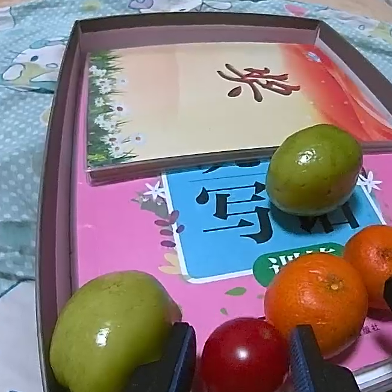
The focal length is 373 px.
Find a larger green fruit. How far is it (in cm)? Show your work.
Location: (314, 178)
Opposite edges: (272, 155), (355, 186)
Size in pixels = √((355 − 272)² + (186 − 155)²) = 89 px
Physical size ≈ 4.3 cm
Depth = focal length × physical size / size in pixels = 373 × 4.3 / 89 = 18.0 cm
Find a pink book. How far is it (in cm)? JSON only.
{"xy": [122, 249], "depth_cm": 16.4}
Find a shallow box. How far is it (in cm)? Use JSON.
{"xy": [55, 189], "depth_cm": 15.5}
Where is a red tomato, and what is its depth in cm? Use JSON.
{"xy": [245, 361], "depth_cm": 11.5}
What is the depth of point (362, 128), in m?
0.24
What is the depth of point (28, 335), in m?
0.13
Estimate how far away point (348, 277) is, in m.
0.14
